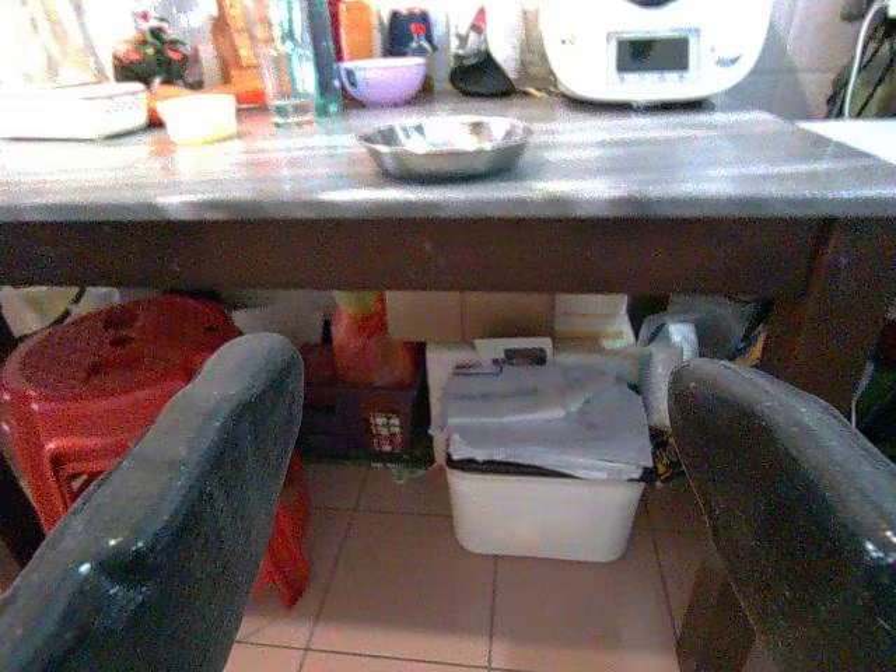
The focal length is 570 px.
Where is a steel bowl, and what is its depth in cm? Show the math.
Pixel: (424, 154)
Opposite edges: (367, 148), (524, 148)
Span in the image = 524 - 367 = 157 px
Actual span ≈ 13.3 cm
Distance = focal length * actual span / span in the image = 570 * 13.3 / 157 = 48.3 cm
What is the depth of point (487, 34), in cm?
95.6
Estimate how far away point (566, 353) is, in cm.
103.1
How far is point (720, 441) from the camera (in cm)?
8.6
